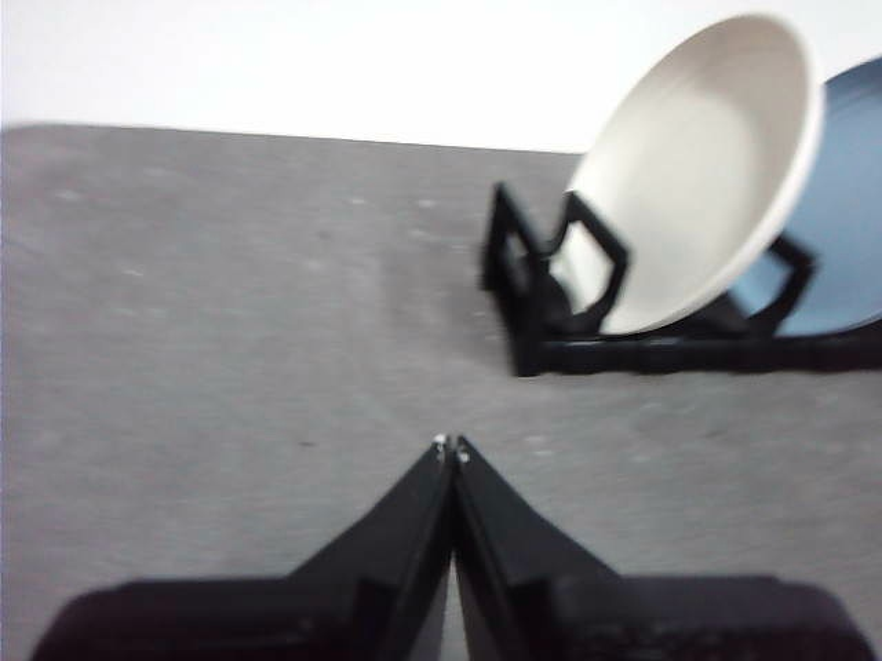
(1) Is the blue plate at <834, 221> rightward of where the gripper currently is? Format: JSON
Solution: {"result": true}
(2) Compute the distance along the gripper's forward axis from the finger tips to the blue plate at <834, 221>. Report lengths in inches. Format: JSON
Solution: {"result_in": 12.0}
